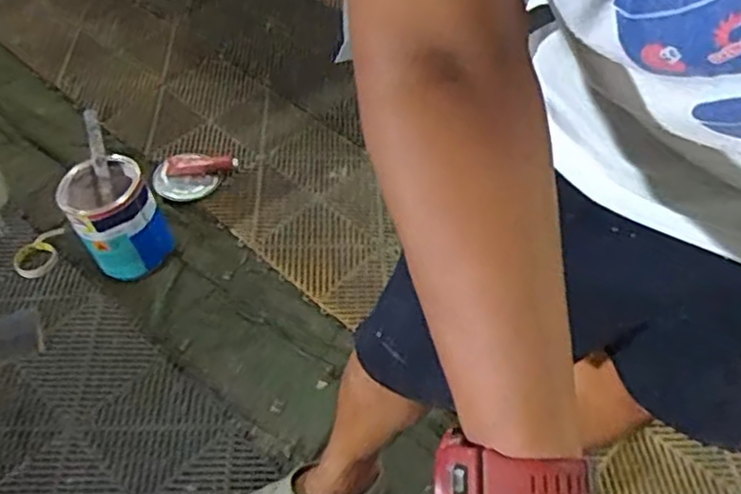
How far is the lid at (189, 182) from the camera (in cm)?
162.5
